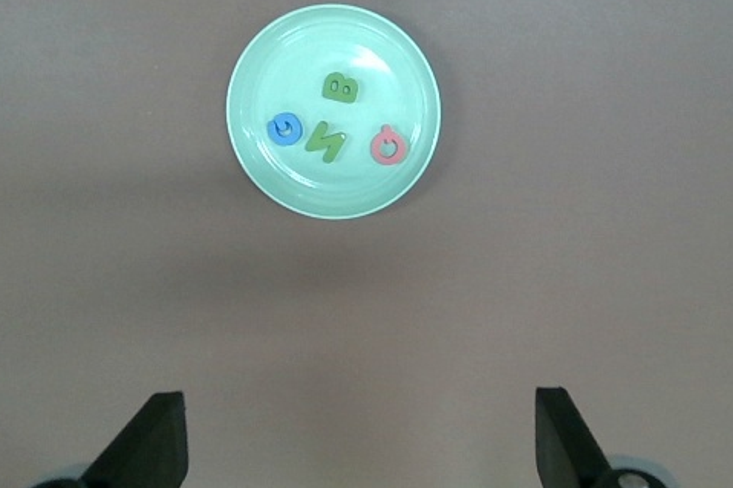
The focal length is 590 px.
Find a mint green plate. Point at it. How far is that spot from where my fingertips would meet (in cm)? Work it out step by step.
Where the fingertips would meet: pixel (360, 400), depth: about 16.4 cm
Mint green plate: pixel (332, 98), depth: about 56.6 cm
Forward = object depth - fingertip depth = 56.6 - 16.4 = 40.2 cm
Right of the fingertips: about -5.3 cm
Down from the fingertips: about -14.2 cm
Total distance = sqrt(forward^2 + right^2 + down^2) = sqrt(40.2^2 + (-5.3)^2 + (-14.2)^2) = 43.0 cm
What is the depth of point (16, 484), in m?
0.659
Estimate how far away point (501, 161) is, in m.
0.577
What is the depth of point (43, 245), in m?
0.606
